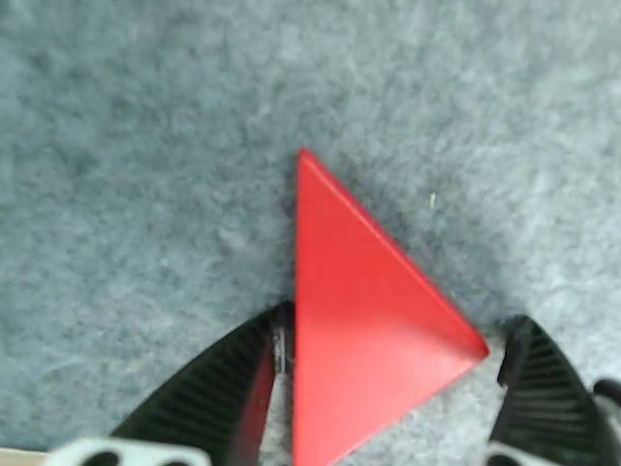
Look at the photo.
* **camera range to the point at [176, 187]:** 10.7 centimeters
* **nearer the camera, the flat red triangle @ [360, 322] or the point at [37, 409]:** the flat red triangle @ [360, 322]
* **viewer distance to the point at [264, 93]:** 9.8 centimeters
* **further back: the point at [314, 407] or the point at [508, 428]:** the point at [314, 407]
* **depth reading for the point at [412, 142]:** 10.0 centimeters
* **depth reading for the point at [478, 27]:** 9.2 centimeters
